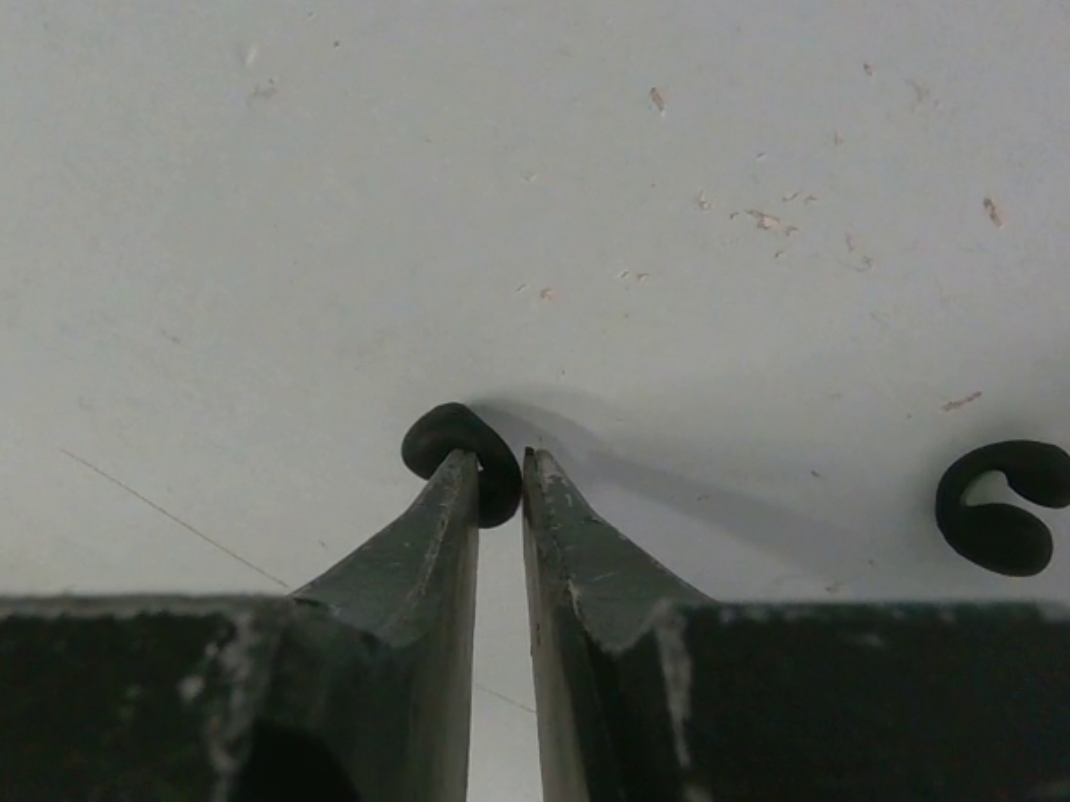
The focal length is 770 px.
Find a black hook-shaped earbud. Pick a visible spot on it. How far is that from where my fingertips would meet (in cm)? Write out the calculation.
Where the fingertips would meet: pixel (498, 465), depth: about 14.9 cm
Black hook-shaped earbud: pixel (997, 534), depth: about 15.0 cm
Forward = object depth - fingertip depth = 15.0 - 14.9 = 0.1 cm
Right of the fingertips: about 9.9 cm
Down from the fingertips: about 1.4 cm
Straight-line distance = sqrt(forward^2 + right^2 + down^2) = sqrt(0.1^2 + 9.9^2 + 1.4^2) = 10.0 cm
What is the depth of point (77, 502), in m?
0.179
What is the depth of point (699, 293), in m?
0.145
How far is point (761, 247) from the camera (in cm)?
14.0
